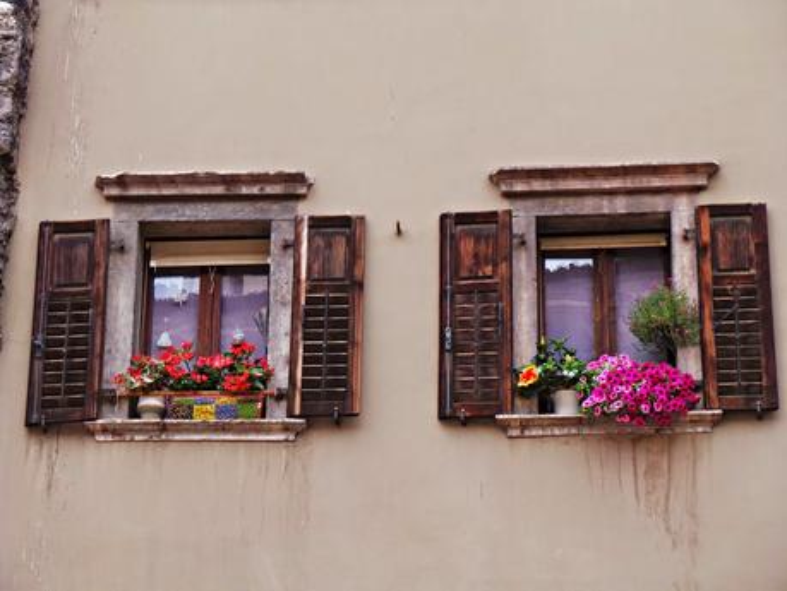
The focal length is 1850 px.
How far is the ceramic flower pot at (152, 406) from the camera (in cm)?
1164.8
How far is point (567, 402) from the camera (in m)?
11.38
